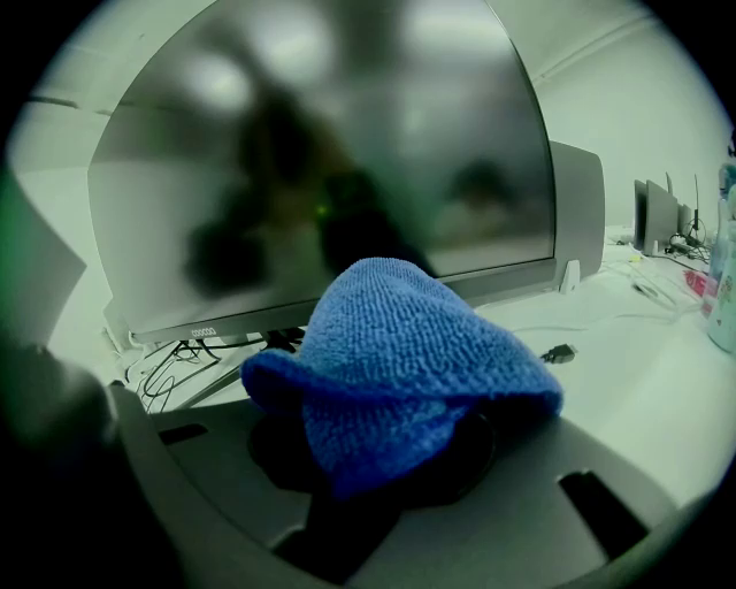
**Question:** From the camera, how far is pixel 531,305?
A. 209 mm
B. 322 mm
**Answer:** A. 209 mm

